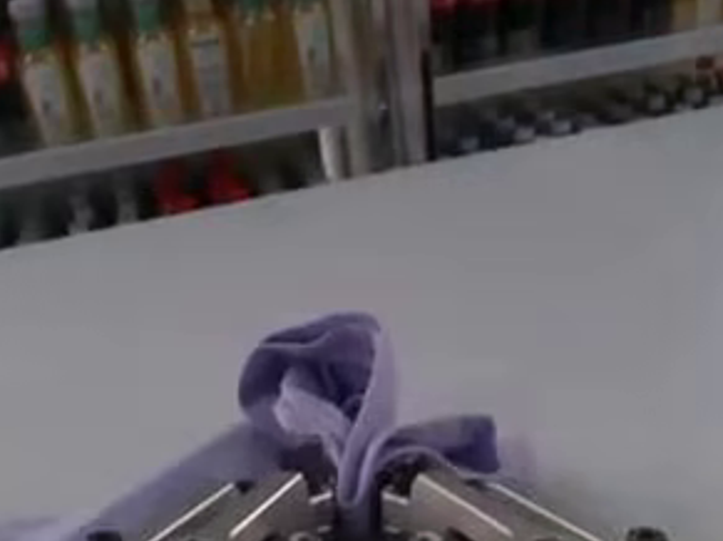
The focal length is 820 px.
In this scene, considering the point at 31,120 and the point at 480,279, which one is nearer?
the point at 480,279

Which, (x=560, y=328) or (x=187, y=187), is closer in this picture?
(x=560, y=328)

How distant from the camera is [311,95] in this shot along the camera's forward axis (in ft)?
3.724

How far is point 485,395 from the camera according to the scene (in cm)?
38.3

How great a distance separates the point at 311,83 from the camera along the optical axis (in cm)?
112.7

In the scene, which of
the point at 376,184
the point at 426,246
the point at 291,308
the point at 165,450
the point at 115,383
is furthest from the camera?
the point at 376,184

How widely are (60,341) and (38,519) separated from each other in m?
0.153

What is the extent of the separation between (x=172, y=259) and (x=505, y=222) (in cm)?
22.2

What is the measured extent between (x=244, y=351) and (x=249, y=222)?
17.1 centimetres

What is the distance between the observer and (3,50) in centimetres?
100.1

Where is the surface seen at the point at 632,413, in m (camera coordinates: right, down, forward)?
(0.115, 0.061, 0.363)

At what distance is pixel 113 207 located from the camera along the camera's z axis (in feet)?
4.091

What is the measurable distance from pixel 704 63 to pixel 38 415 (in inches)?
57.26

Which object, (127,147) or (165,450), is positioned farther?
(127,147)

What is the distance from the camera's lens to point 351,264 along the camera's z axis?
0.515 m

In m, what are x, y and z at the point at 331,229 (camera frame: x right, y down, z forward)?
(-0.022, -0.028, 0.564)

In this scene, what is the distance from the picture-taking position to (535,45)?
122.6cm

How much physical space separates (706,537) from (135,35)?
0.949m

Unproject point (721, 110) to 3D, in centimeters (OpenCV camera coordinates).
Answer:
(30.2, -13.5, 71.3)

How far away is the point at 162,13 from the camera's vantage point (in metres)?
1.063

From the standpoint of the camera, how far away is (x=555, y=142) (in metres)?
0.675

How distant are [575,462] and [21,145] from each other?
921mm

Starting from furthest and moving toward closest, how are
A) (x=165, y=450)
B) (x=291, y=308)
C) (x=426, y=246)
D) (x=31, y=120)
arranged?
(x=31, y=120)
(x=426, y=246)
(x=291, y=308)
(x=165, y=450)
